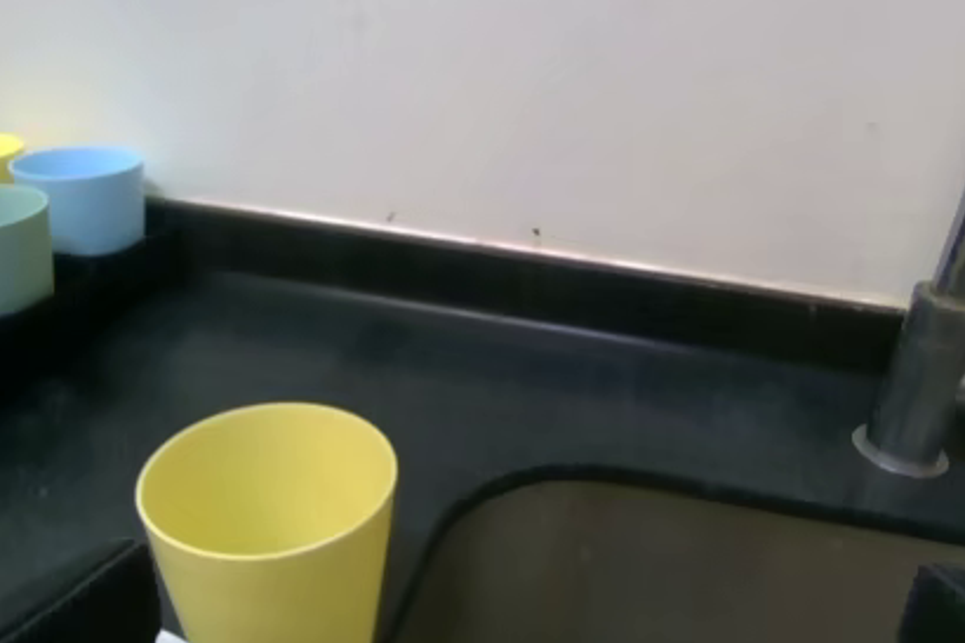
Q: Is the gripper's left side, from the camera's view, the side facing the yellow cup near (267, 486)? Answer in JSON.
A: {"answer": "yes"}
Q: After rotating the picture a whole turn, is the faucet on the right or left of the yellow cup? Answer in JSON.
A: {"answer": "right"}
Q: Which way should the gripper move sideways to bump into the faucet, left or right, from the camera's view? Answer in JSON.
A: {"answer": "right"}
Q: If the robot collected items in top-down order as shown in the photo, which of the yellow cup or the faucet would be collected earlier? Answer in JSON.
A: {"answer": "the faucet"}
